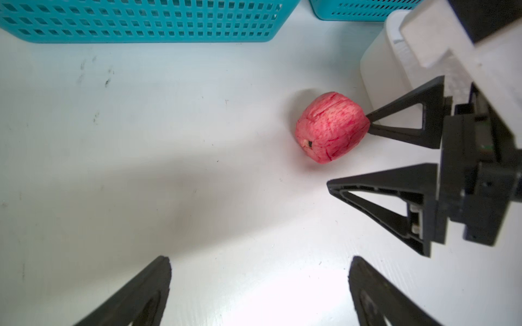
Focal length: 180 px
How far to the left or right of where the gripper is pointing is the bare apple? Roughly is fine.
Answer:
7 centimeters to the right
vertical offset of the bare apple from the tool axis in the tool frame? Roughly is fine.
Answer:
3 centimeters up
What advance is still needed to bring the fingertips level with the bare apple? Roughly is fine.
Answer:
11 centimeters
